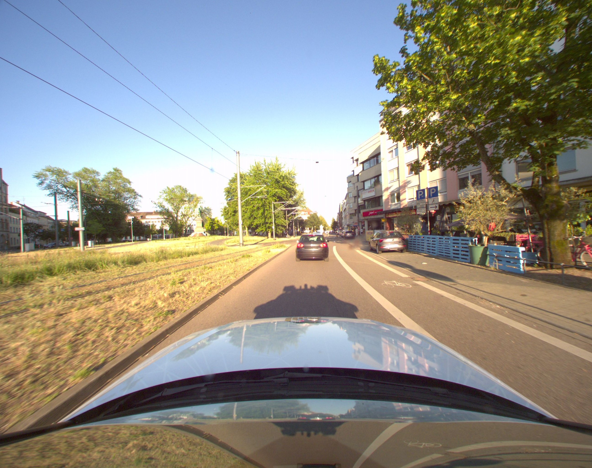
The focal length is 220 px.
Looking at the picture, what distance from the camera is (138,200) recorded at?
225ft

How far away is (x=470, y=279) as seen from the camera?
21.4 feet

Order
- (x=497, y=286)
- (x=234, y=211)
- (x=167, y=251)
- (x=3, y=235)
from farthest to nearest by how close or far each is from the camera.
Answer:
1. (x=3, y=235)
2. (x=234, y=211)
3. (x=167, y=251)
4. (x=497, y=286)

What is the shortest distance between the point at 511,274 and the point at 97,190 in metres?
82.4

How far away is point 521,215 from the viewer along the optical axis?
29.0 feet

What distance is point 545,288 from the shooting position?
5217mm

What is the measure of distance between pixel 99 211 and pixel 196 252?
6088 cm

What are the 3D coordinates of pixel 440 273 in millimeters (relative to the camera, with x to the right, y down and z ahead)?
(4823, 1378, 7641)

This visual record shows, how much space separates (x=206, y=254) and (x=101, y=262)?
284 inches

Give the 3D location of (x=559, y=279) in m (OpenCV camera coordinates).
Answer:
(6.77, 1.19, 5.77)

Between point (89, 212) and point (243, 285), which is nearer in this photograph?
point (243, 285)

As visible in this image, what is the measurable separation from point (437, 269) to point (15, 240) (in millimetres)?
119881

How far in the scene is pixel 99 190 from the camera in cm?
5544

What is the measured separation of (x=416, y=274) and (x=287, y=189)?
40.9 meters

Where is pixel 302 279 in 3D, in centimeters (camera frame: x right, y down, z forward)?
(8, 148, 712)

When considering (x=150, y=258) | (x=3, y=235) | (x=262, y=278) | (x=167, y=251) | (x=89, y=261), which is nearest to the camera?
(x=262, y=278)

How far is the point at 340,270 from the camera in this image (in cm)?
876

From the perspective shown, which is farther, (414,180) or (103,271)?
(414,180)

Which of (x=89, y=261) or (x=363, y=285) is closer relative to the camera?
(x=363, y=285)

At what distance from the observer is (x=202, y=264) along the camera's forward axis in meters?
10.9

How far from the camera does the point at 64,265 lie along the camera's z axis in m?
8.57

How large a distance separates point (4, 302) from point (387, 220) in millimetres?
31693

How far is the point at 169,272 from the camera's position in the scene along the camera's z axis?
8983 millimetres
